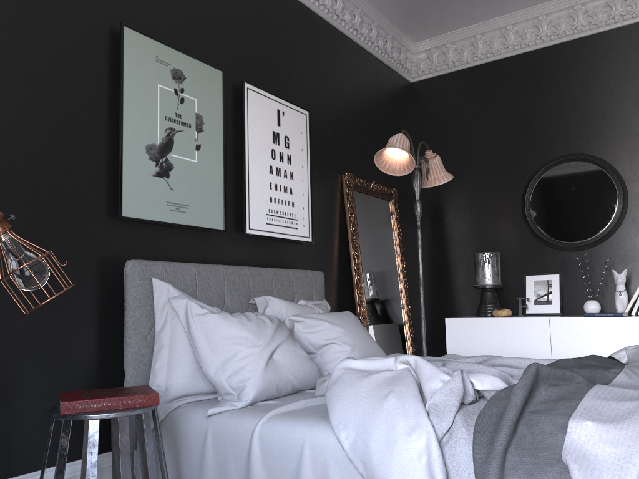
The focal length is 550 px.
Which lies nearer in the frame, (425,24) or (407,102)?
(425,24)

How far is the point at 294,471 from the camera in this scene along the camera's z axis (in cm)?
216

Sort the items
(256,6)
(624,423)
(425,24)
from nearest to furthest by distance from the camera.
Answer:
(624,423), (256,6), (425,24)

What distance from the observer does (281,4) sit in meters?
4.33

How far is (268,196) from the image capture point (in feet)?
12.9

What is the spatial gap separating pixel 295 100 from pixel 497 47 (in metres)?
2.57

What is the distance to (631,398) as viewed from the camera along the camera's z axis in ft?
6.03

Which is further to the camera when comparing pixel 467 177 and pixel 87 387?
pixel 467 177

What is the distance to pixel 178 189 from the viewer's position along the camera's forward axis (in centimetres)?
325

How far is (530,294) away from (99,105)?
4184mm

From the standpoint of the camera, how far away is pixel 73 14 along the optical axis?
282cm

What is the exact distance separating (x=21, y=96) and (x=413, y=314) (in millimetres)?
4301

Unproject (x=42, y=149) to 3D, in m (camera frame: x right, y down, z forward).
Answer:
(-1.32, -0.48, 2.63)

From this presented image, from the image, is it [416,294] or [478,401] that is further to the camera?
[416,294]

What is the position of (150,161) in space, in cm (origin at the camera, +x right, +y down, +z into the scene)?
(-95, -50, 309)

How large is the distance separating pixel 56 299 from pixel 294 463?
139cm

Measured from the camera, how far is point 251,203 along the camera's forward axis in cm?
377

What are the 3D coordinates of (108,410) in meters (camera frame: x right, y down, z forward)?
(-0.78, 0.59, 2.06)

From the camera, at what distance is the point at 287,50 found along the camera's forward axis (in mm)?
4342

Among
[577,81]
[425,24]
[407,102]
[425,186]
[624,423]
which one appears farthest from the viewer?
[407,102]

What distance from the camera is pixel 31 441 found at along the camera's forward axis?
2.49 meters

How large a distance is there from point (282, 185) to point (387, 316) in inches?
68.3

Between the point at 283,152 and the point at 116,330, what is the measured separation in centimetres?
186
